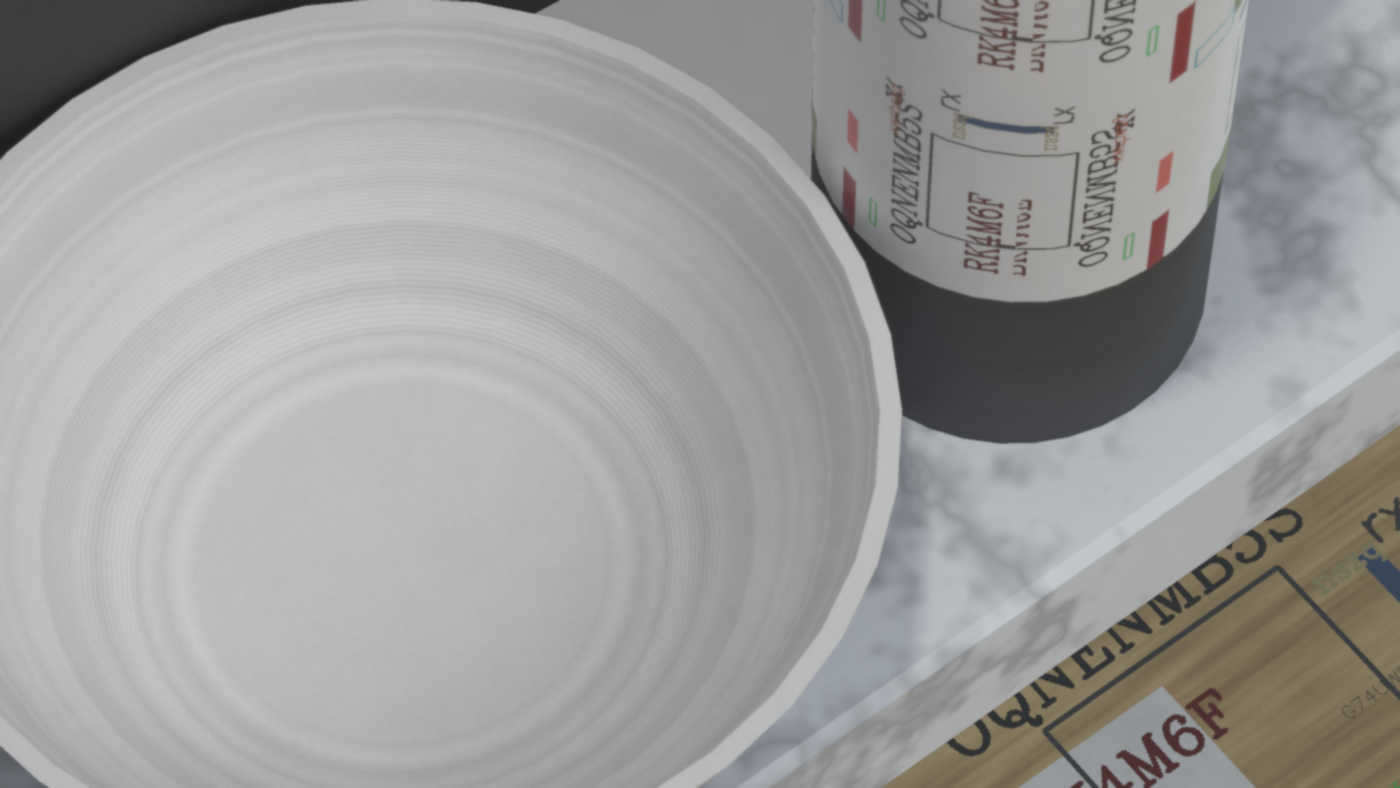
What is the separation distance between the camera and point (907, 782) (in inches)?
60.96

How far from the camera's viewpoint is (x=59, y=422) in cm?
78.3

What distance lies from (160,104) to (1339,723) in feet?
2.716

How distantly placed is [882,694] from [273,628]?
0.289 feet

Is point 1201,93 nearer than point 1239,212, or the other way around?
point 1201,93

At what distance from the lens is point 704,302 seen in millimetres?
788

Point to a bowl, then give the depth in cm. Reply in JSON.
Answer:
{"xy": [423, 414], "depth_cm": 79.8}

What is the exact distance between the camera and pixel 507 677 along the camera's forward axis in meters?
0.775

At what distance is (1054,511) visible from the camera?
2.603 ft

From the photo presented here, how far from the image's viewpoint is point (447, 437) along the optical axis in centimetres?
79.6

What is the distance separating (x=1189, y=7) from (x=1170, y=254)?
64mm

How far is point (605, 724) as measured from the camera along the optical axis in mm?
768

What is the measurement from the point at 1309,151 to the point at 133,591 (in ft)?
0.629

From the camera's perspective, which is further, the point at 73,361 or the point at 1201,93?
the point at 73,361

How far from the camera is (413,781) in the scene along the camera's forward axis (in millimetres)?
766

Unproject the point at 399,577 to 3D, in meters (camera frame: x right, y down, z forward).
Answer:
(-0.044, 0.027, 0.784)

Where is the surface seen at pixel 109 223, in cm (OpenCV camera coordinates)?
(-8.6, -2.5, 78.7)
